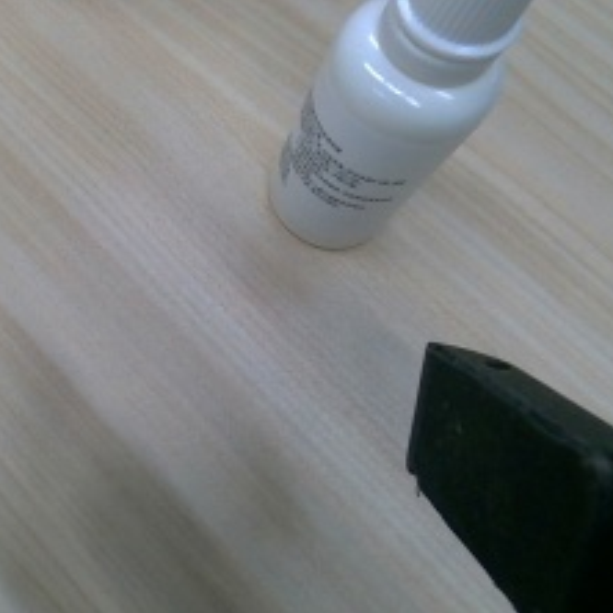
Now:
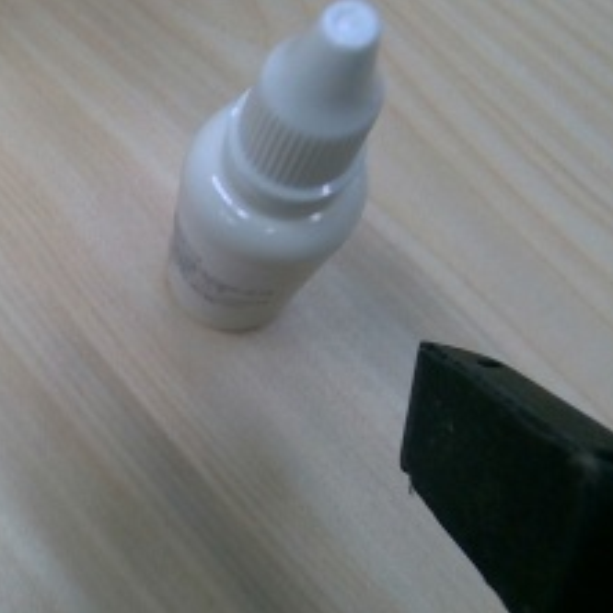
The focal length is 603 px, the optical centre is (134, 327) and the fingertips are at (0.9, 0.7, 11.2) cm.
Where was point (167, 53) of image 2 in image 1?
[245, 6]
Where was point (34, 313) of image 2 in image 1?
[146, 238]
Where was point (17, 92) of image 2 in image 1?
[110, 40]
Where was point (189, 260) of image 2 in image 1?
[324, 156]
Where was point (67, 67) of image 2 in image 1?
[154, 17]
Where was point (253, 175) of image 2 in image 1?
[420, 30]
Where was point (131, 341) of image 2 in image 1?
[240, 261]
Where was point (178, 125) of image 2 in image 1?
[264, 70]
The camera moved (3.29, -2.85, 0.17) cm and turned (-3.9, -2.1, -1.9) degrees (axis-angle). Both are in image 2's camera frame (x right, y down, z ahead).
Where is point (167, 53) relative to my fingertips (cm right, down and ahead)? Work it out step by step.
Match in image 1: (245, 6)
Lens distortion: small
Corrected for the turn = (245, 6) rotated by (3.9, 2.1, 1.9) degrees = (285, -47)
Parallax in x = 285 - 167 = 118 px
Pixels from centre = 285 - 134 = 151 px
Depth = (focal length · move right - pixels from centre · move ahead) / parallax = (603 · 3.29 - 151 · 0.17) / 118 = (1983.87 - 25.67) / 118 = 1958.2 / 118 = 16.6 cm
Right of the camera = (x - centre x) · depth / focal length = (167 - 134) · 16.6 / 603 = 0.9 cm
Down from the camera = (y - centre y) · depth / focal length = (53 - 327) · 16.6 / 603 = -7.5 cm
From the fingertips = (right, down, depth) - fingertips = (0.9, -7.5, 16.6) - (0.9, 0.7, 11.2) = (0.0, -8.2, 5.4) cm
Between the fingers? no
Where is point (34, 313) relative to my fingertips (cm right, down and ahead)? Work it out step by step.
Match in image 1: (146, 238)
Lens distortion: small
Corrected for the turn = (146, 238) rotated by (3.9, 2.1, 1.9) degrees = (172, 196)
Parallax in x = 172 - 34 = 138 px
Pixels from centre = 172 - 134 = 38 px
Depth = (focal length · move right - pixels from centre · move ahead) / parallax = (603 · 3.29 - 38 · 0.17) / 138 = (1983.87 - 6.46) / 138 = 1977.41 / 138 = 14.3 cm
Right of the camera = (x - centre x) · depth / focal length = (34 - 134) · 14.3 / 603 = -2.4 cm
Down from the camera = (y - centre y) · depth / focal length = (313 - 327) · 14.3 / 603 = -0.3 cm
From the fingertips = (right, down, depth) - fingertips = (-2.4, -0.3, 14.3) - (0.9, 0.7, 11.2) = (-3.3, -1.0, 3.1) cm
Between the fingers? no
